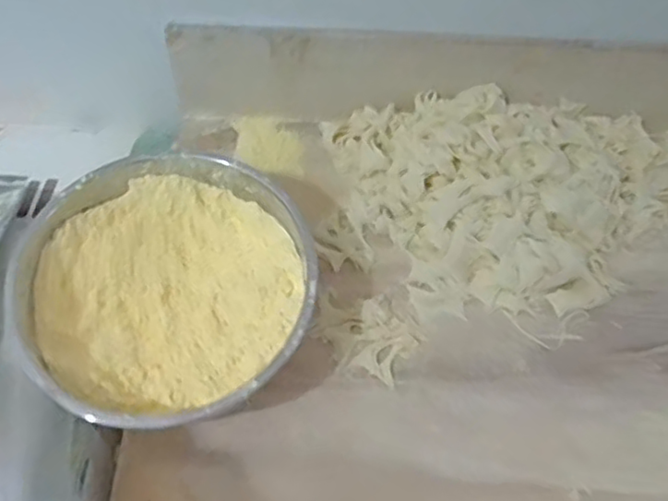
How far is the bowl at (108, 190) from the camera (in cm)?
58.1
